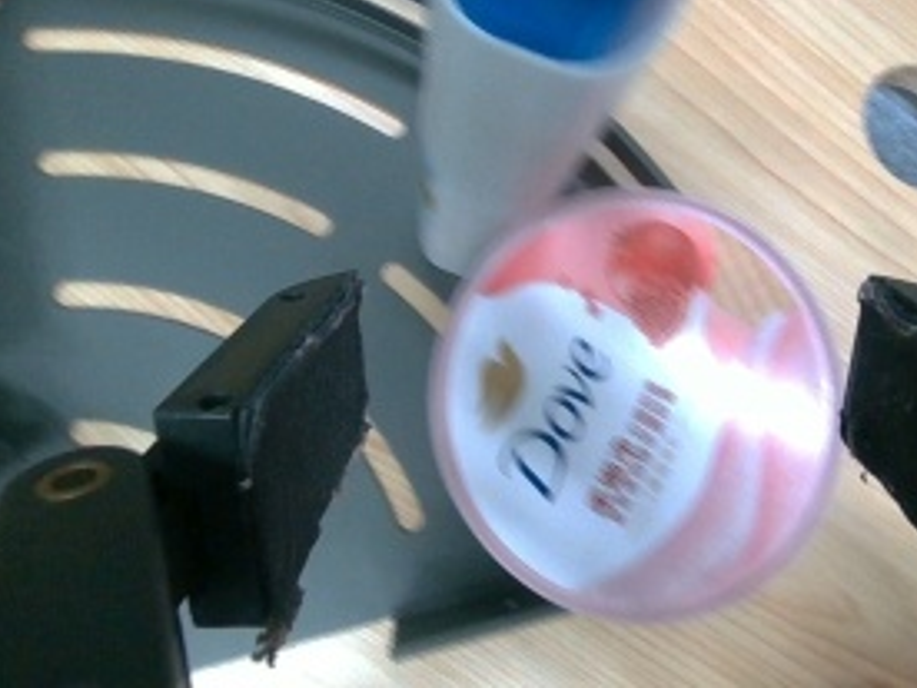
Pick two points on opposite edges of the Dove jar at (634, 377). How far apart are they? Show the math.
Physical size: about 9.5 cm
Edge pixels: (634, 191), (634, 619)
Apparent size = 619 - 191 = 428 px
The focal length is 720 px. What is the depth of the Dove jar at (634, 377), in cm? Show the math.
Depth = focal length * physical size / apparent size = 720 * 9.5 / 428 = 16.0 cm
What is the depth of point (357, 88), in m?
0.233
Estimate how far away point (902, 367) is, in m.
0.088
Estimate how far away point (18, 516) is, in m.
0.060
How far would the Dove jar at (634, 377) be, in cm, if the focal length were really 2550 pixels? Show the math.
Depth = focal length * physical size / apparent size = 2550 * 9.5 / 428 = 56.6 cm
